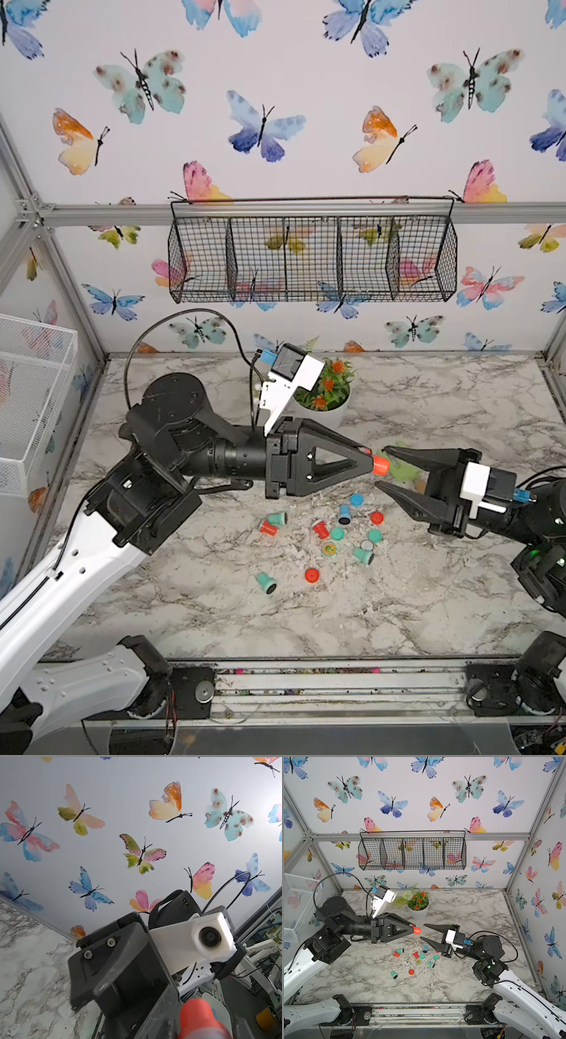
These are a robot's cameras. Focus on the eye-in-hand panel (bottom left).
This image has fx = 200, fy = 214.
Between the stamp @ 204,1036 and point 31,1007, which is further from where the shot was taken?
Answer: It would be point 31,1007.
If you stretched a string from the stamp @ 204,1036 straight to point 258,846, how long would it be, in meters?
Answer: Around 0.666 m, point to point.
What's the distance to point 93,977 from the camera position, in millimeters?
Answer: Roughly 166 mm.
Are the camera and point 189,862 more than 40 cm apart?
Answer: yep
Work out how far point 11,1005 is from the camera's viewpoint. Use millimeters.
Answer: I'd estimate 533 mm.
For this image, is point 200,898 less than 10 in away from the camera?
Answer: nope
